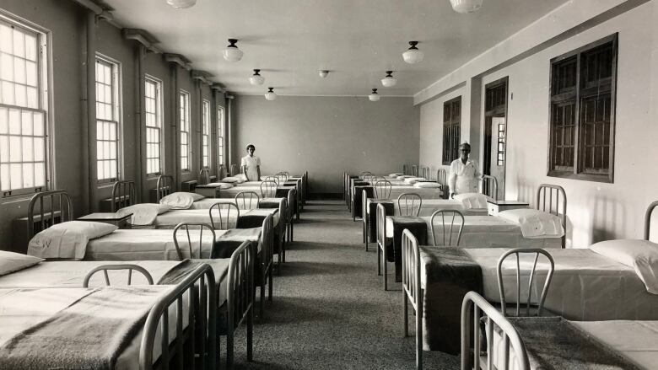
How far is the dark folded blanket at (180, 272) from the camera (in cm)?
278.1
